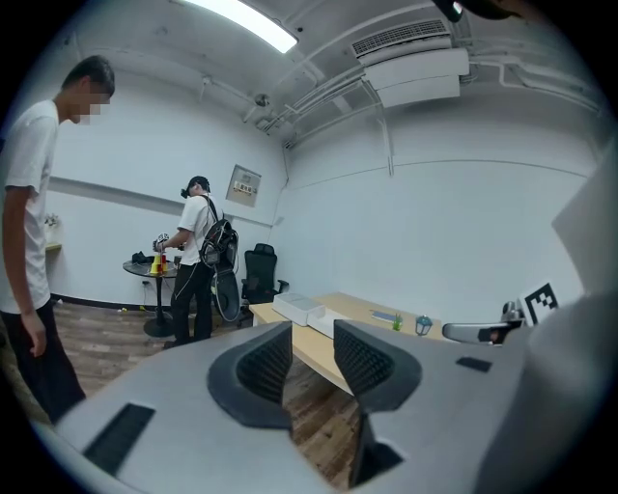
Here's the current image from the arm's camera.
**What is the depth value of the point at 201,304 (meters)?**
1.146

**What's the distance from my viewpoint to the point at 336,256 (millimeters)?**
1633

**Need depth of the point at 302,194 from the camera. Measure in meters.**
2.181

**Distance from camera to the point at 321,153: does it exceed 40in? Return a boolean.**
true

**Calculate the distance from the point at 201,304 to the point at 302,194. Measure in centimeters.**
194.5

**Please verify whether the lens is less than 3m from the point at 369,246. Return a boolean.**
true

